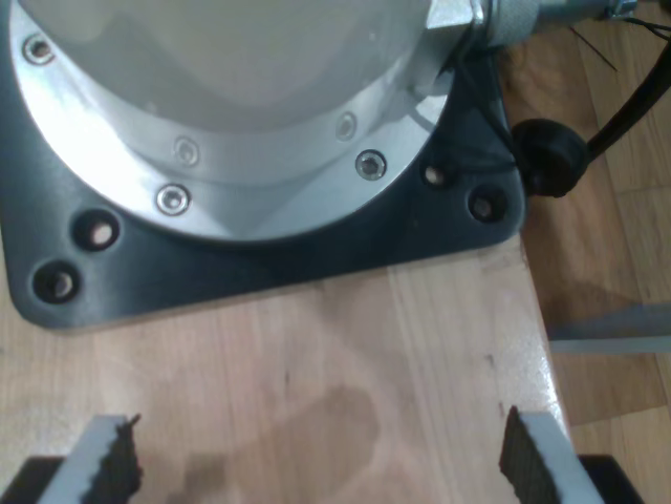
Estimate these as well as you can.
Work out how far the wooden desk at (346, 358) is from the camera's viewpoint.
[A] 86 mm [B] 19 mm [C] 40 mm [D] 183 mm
[D]
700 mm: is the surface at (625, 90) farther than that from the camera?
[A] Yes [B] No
[A]
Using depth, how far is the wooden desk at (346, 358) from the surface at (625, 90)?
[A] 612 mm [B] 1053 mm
[B]
